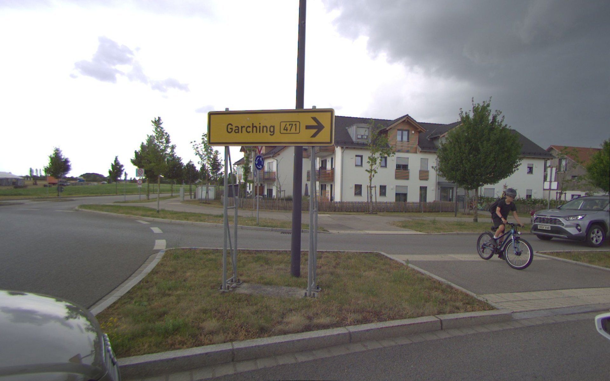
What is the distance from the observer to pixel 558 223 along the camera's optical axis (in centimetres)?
1036

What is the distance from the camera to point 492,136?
55.5 ft

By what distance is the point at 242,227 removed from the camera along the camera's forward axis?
11601mm

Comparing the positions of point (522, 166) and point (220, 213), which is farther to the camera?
point (522, 166)

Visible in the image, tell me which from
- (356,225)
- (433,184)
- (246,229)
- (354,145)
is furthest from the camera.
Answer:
(433,184)

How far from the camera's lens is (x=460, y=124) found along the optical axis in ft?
61.5

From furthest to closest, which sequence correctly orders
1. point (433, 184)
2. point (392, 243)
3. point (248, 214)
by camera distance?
point (433, 184), point (248, 214), point (392, 243)

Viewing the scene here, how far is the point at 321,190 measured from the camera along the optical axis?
3804cm

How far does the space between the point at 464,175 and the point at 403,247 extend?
11.6m

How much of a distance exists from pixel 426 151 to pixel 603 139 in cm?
1421

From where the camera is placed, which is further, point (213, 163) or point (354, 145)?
point (213, 163)

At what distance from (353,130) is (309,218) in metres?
17.4

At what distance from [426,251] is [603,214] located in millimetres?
7245

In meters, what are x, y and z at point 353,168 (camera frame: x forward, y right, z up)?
(31.83, 4.73, 2.41)

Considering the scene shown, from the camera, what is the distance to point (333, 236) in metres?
10.1

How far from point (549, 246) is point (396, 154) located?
80.0 feet

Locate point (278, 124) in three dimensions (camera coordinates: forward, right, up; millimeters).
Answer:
(4077, -380, 855)

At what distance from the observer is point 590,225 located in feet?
33.0

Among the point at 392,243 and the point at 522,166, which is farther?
the point at 522,166

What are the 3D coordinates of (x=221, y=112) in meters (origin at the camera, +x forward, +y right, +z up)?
(4.22, -1.16, 1.04)

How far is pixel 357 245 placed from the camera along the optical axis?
8.43 m

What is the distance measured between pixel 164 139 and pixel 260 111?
1581 cm

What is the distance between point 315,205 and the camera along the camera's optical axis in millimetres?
27010
